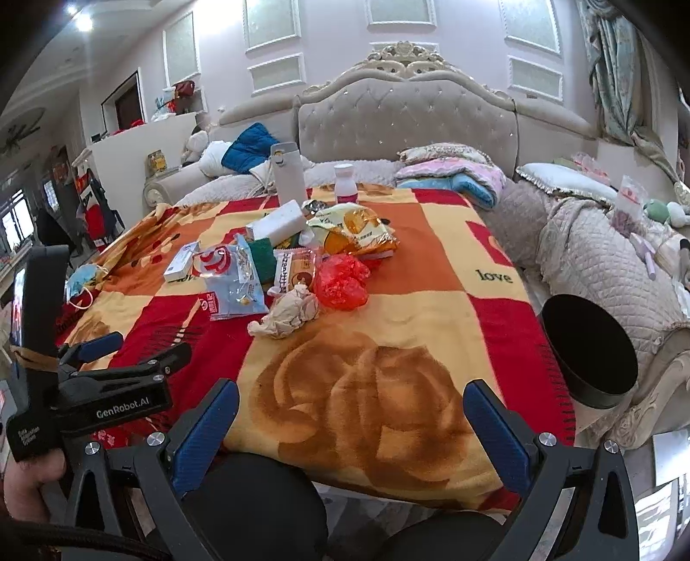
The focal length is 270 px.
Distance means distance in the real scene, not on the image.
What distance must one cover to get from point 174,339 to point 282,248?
0.216m

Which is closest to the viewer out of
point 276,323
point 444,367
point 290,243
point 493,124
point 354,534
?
point 444,367

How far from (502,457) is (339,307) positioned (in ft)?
0.803

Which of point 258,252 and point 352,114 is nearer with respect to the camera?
point 258,252

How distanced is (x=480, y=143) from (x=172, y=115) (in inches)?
90.63

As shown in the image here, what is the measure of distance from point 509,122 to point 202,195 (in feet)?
6.551

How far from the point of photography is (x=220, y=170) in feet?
5.396

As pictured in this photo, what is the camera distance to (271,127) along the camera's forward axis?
1.583m

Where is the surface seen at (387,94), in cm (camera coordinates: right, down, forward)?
(25.1, -130.0, 123.6)

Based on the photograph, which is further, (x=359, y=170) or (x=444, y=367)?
(x=359, y=170)

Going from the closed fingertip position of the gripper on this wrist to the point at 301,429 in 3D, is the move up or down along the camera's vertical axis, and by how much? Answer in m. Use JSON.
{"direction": "down", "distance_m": 0.070}

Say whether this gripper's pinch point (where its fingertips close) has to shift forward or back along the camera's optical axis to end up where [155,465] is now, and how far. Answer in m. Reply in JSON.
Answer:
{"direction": "back", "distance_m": 0.077}

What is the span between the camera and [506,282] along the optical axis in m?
0.335

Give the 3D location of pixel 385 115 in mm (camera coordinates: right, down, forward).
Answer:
(234, -1170, 1310)

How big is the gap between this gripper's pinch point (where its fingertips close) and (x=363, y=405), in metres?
0.108

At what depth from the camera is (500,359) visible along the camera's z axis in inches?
9.35

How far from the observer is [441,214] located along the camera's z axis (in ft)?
1.692

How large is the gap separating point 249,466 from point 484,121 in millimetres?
1880

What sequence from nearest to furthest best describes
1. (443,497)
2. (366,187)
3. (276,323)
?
(443,497)
(276,323)
(366,187)

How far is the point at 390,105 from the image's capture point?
1268mm

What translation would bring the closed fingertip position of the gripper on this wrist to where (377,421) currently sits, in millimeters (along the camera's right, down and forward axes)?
(25, 61, 82)

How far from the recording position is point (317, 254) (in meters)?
0.366

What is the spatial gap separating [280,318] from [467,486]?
244 millimetres

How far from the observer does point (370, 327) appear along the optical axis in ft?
0.968

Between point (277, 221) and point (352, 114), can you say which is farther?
point (352, 114)

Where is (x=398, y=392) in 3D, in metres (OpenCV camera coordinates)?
(0.047, 0.077, 0.229)

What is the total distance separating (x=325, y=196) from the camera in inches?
25.28
